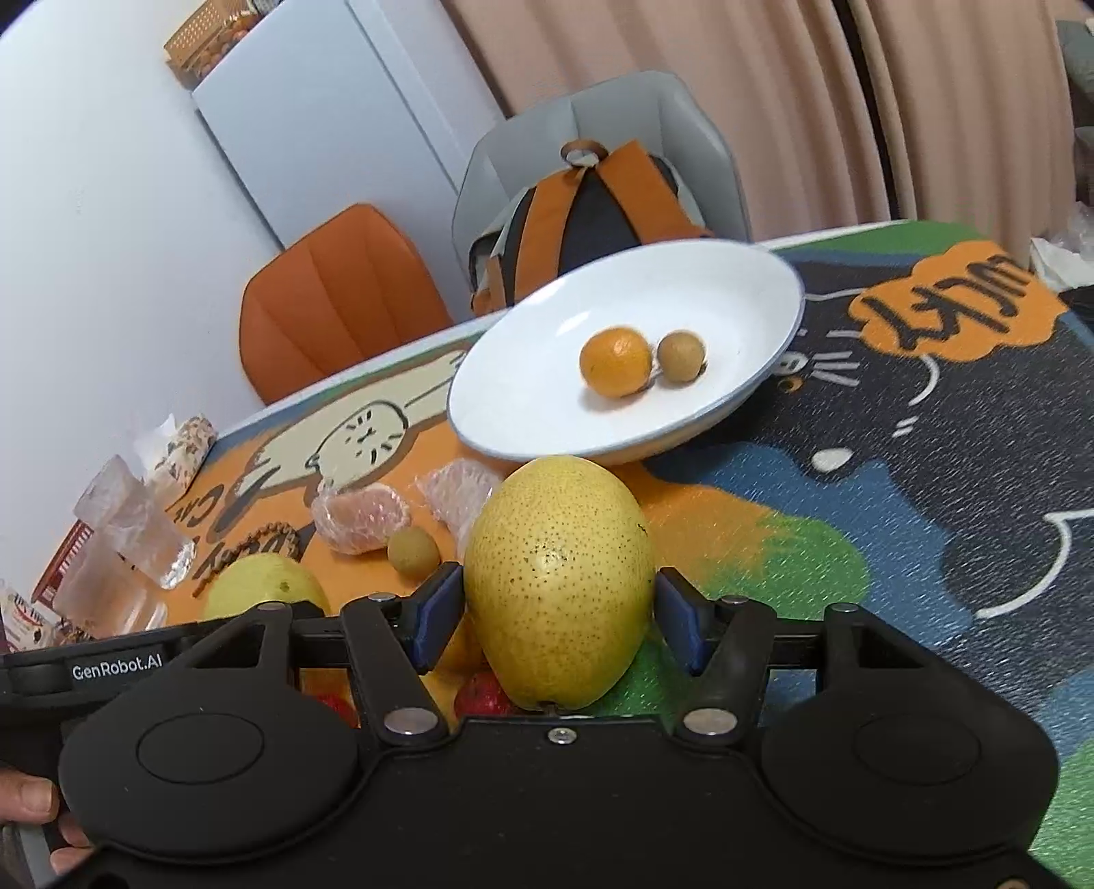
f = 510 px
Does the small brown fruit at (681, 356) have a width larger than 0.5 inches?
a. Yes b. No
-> a
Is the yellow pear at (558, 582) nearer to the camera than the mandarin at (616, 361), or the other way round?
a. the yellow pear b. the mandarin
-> a
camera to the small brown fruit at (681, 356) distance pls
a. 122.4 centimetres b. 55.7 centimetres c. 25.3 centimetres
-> c
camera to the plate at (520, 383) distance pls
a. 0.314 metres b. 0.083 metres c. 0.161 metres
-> a
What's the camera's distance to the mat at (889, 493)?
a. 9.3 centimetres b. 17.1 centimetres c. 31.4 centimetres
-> b
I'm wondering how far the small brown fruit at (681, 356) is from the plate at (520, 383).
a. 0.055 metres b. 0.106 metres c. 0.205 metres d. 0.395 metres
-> b
